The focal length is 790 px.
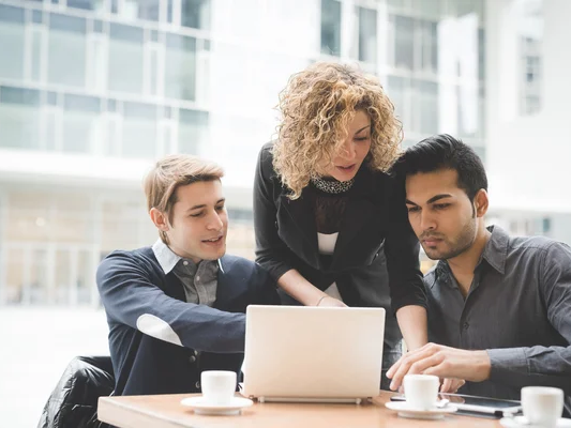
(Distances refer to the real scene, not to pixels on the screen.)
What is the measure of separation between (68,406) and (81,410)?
0.04 metres

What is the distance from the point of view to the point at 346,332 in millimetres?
1492

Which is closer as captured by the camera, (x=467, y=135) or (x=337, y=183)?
(x=337, y=183)

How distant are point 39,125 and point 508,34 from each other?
5634mm

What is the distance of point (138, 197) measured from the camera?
6.74 metres

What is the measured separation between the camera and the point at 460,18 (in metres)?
8.88

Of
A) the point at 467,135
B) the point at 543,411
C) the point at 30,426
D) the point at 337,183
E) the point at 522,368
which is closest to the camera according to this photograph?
the point at 543,411

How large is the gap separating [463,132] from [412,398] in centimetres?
780

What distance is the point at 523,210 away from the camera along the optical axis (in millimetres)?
9451

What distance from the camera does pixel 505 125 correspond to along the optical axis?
30.1ft

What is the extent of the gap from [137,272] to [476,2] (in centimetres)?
789

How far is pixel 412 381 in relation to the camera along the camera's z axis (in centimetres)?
141

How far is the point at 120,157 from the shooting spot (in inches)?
250

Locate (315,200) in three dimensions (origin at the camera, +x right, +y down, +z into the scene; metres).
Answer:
(0.08, -0.04, 2.21)

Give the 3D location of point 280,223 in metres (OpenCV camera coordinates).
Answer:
(-0.02, 0.03, 2.26)

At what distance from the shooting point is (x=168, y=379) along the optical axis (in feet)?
6.50

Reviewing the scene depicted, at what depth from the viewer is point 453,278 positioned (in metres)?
2.11

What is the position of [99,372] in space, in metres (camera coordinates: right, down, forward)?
(-0.47, 0.40, 2.01)

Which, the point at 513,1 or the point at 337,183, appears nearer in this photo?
the point at 337,183

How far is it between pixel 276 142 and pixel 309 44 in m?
5.45

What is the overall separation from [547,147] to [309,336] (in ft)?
28.6

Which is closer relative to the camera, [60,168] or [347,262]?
[347,262]

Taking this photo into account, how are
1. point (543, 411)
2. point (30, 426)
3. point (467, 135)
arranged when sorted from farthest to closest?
point (467, 135), point (30, 426), point (543, 411)
